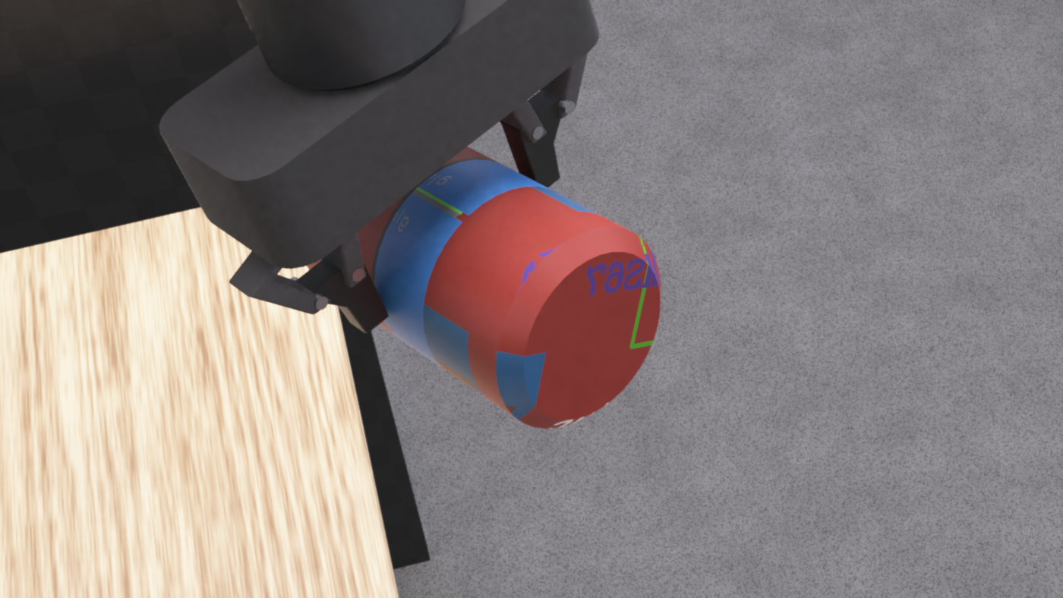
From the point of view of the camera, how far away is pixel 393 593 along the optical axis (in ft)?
2.60

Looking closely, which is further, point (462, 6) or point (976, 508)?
point (976, 508)

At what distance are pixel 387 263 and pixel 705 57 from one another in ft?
5.12

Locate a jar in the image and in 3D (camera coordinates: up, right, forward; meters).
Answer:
(515, 289), at (0.003, -0.005, 0.474)

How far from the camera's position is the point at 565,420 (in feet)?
1.65

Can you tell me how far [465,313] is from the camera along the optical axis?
0.49 metres

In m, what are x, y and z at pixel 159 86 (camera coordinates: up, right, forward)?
(0.143, -0.251, 1.066)

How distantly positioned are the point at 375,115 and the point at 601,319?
98 mm

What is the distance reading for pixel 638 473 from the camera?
5.313 feet

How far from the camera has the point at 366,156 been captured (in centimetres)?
45.6

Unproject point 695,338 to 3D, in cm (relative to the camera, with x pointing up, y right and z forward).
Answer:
(-4.3, 17.9, 172.7)

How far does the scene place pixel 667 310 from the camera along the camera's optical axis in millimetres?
1756

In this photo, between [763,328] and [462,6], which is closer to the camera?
[462,6]

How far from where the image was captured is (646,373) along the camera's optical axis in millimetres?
1702

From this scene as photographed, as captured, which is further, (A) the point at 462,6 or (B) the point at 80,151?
(B) the point at 80,151

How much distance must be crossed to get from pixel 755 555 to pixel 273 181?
1.18m

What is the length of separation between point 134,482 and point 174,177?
337 mm

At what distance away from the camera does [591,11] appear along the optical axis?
0.49 meters
